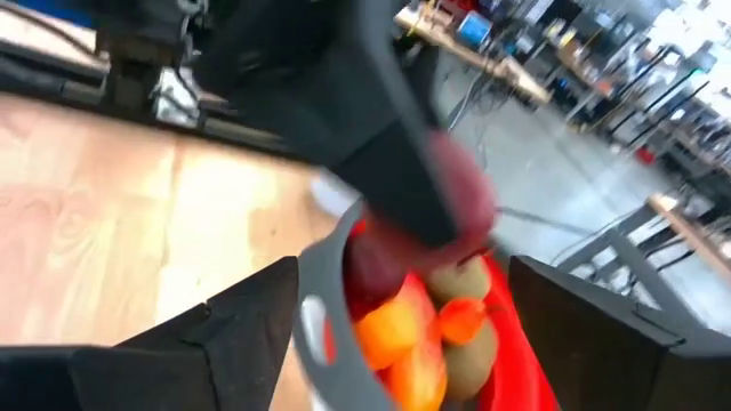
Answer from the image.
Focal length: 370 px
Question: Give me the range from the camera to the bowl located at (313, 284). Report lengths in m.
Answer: 0.19

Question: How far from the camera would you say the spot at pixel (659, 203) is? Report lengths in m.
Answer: 2.08

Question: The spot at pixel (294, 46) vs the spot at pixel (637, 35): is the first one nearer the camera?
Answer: yes

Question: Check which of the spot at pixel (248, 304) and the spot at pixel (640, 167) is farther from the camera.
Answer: spot at pixel (640, 167)

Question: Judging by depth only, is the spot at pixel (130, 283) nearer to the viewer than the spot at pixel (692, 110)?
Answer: yes

